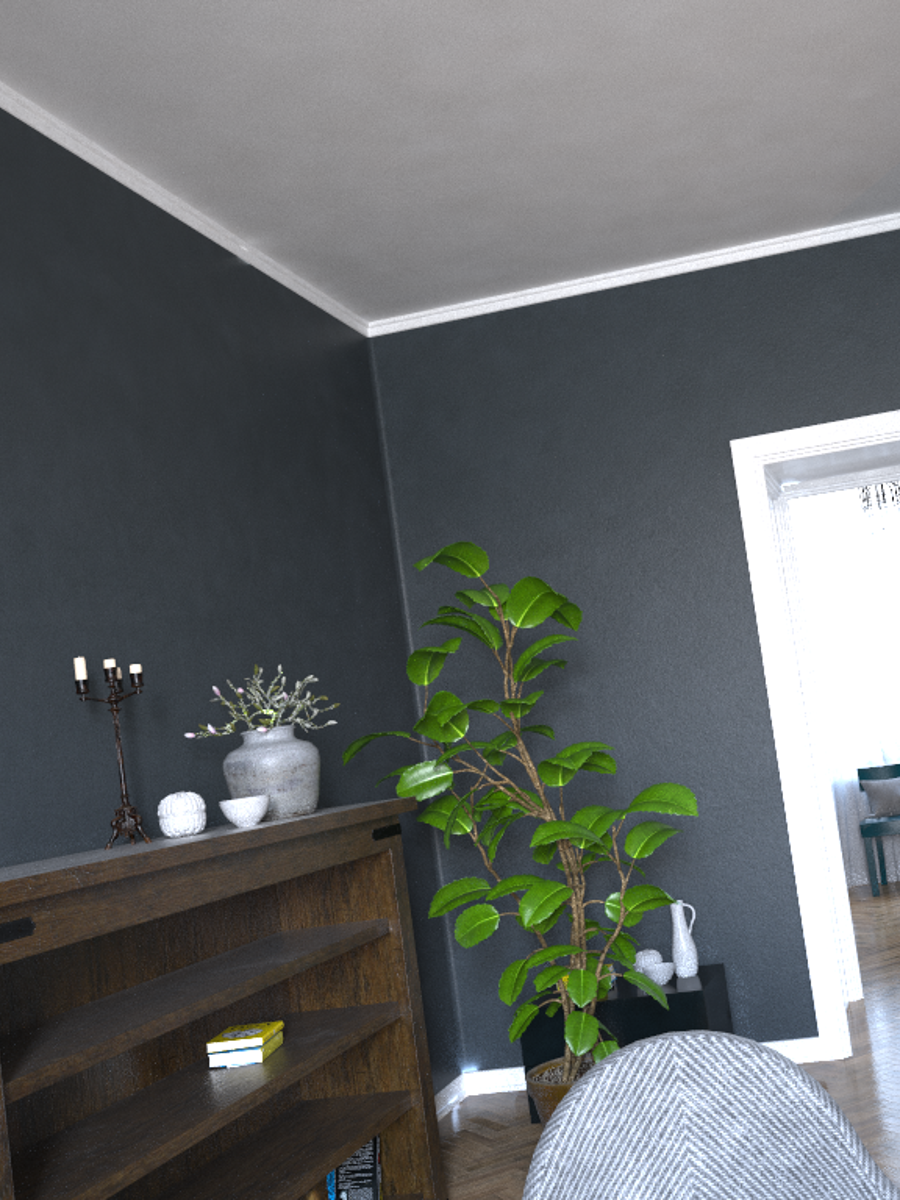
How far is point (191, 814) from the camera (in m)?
3.193
